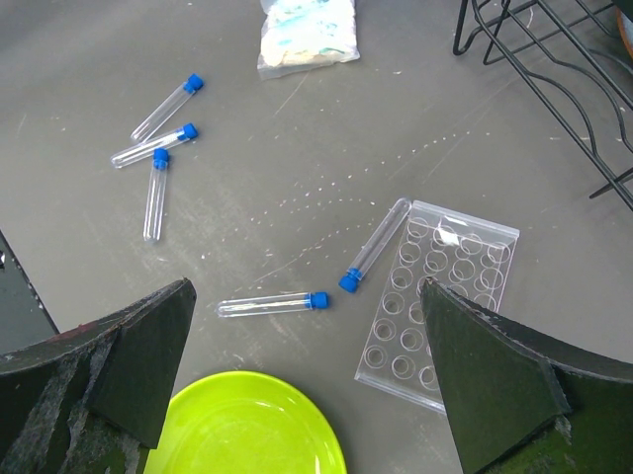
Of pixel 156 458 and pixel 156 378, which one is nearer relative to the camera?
pixel 156 378

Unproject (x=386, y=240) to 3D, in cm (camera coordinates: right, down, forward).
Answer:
(5.5, 0.0, 30.8)

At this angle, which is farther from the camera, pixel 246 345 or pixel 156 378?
pixel 246 345

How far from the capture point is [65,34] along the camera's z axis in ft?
1.377

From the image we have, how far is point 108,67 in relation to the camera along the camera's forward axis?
1.309ft

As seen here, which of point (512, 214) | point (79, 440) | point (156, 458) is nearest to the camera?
point (79, 440)

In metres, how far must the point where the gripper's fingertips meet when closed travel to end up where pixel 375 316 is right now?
0.157

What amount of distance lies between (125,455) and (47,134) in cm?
39.7

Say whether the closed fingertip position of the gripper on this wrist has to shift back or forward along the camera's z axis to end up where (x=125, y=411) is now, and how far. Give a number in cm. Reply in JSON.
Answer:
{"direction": "back", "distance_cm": 5.3}

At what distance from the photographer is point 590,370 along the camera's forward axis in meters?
0.070

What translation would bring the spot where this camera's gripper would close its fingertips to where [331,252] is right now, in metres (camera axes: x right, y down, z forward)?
(0.016, -0.010, 0.164)

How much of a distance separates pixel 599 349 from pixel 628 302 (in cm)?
4.1

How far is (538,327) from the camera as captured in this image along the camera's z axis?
0.278 meters

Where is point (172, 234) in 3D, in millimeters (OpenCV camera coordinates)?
(-125, -5, 336)

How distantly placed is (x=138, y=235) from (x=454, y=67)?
0.319 m

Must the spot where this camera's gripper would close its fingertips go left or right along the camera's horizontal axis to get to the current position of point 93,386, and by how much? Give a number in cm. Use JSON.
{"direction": "left", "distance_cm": 4.4}

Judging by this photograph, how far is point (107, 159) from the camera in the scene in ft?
1.203

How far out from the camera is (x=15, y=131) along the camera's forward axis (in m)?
0.391

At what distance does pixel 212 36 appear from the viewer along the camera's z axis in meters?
0.393

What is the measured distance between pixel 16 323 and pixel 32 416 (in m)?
0.341

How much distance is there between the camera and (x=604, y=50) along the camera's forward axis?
32.7 centimetres

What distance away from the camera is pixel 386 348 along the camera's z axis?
0.937 ft

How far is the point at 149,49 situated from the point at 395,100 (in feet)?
0.851

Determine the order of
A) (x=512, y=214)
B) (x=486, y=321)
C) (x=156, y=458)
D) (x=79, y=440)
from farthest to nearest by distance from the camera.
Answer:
(x=512, y=214) > (x=156, y=458) > (x=486, y=321) > (x=79, y=440)

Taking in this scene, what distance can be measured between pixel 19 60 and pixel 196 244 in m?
0.310

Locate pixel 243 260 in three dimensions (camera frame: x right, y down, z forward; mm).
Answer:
(-60, 16, 321)
